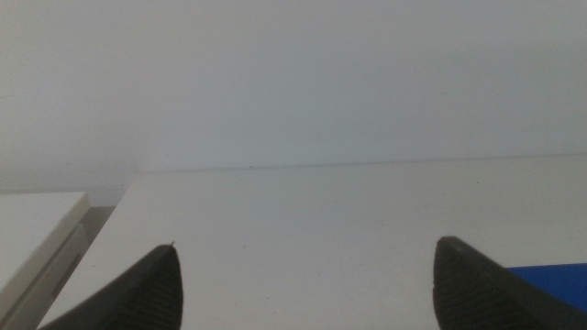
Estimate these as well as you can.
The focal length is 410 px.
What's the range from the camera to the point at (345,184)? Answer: Around 0.592 m.
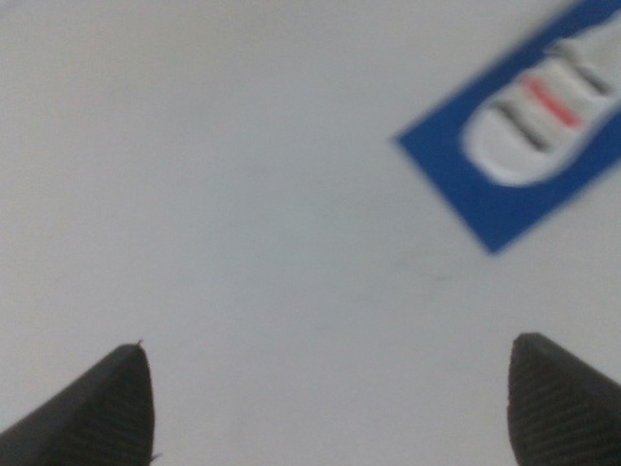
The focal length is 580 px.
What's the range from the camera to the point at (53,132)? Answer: Around 0.457 m.
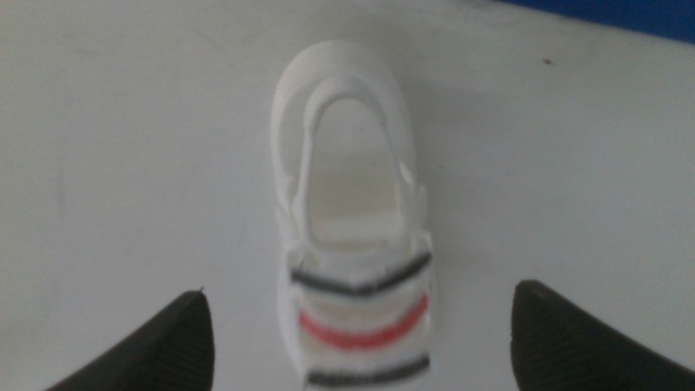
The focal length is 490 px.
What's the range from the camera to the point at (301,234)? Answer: Around 0.172 m.
